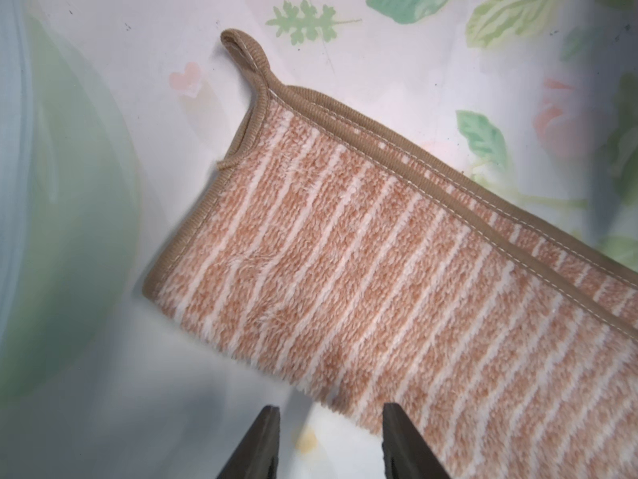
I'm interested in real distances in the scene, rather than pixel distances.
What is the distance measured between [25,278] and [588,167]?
284mm

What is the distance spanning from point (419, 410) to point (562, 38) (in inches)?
7.58

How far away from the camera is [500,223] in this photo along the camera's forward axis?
0.427 feet

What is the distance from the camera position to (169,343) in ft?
0.430

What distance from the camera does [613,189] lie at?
0.132 m

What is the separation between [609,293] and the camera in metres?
0.126

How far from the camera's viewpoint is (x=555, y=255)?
5.06 inches

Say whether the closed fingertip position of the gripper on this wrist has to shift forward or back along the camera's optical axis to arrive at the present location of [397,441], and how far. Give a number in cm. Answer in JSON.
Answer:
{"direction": "back", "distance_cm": 2.3}

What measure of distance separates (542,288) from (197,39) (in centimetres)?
20.6

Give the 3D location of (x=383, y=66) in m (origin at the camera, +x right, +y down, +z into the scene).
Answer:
(0.033, -0.081, 0.137)

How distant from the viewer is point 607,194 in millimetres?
132

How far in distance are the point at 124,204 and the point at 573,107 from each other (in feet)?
0.760

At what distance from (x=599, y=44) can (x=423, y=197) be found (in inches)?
4.81

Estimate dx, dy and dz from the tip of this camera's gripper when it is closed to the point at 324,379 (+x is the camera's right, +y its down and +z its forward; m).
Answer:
(-0.003, 0.009, 0.034)

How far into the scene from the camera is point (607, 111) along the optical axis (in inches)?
5.29

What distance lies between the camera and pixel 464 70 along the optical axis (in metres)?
0.136

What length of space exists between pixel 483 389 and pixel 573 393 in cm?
4.5

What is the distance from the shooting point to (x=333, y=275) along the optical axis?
12.9cm

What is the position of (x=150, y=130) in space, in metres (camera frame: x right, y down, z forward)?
(-0.082, -0.049, 0.137)

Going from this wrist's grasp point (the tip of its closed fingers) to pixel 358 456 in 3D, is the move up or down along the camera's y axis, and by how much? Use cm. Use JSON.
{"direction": "down", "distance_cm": 4.5}

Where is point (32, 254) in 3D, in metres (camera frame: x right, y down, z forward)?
(-0.136, 0.007, 0.135)

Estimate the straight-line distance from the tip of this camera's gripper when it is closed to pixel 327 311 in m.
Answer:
0.041
